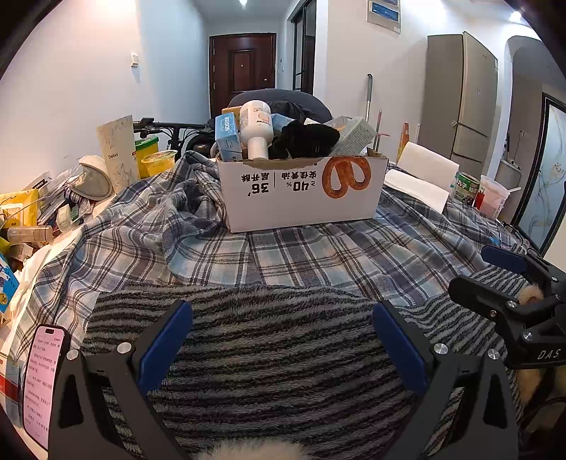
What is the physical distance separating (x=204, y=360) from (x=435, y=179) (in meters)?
0.49

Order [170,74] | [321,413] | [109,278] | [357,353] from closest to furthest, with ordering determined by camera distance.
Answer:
[321,413]
[357,353]
[109,278]
[170,74]

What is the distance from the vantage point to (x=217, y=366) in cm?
9.7

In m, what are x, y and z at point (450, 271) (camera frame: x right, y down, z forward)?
(0.211, 0.041, 0.212)

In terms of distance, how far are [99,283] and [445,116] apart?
6.720 ft

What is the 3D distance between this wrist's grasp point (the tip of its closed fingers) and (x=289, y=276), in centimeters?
8.7

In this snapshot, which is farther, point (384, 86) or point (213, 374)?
point (384, 86)

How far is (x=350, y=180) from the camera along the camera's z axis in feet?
0.84

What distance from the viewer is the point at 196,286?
0.14m

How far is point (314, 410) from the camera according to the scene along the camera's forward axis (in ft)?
0.26

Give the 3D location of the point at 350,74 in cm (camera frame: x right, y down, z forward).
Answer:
(49.8, -121.0, 120.5)

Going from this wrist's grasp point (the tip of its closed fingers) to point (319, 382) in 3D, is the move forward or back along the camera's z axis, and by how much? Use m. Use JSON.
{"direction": "back", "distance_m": 0.040}

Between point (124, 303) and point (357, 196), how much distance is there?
283 mm

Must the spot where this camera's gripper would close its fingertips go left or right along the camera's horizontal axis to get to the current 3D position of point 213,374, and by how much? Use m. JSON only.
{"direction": "left", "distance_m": 0.035}

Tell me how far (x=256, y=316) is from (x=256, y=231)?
0.553 feet

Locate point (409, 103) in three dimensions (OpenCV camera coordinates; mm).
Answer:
(1083, -1154, 1350)

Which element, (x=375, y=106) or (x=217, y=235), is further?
(x=375, y=106)

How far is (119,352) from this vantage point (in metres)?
0.06

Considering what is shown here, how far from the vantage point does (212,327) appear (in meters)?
0.11

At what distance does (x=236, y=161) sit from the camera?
21.6 cm

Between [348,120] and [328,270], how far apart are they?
21.3 centimetres

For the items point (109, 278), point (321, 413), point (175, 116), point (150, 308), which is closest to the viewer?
point (321, 413)

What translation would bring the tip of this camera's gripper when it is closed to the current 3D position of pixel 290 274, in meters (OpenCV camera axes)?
(0.008, 0.001, 0.090)

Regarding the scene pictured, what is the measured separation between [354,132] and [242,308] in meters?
0.22

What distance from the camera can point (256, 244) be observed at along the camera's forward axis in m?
0.26

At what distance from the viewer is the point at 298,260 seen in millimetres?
237
